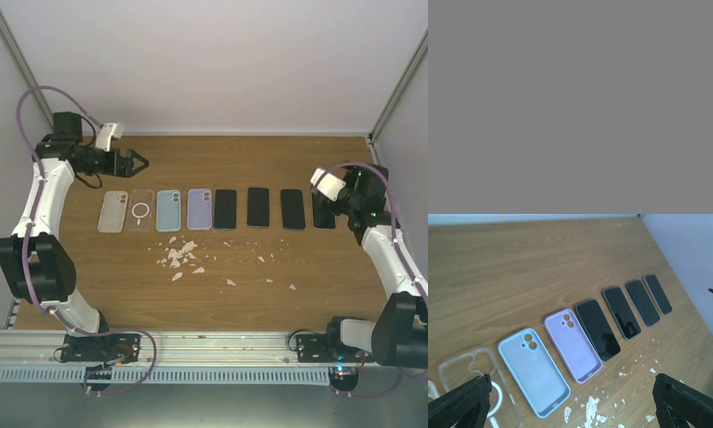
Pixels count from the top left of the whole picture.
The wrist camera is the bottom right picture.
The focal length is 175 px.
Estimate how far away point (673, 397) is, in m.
0.07
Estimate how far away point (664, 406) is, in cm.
8.3
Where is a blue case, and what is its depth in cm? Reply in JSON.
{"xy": [536, 370], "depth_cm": 32.1}
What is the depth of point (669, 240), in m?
0.73
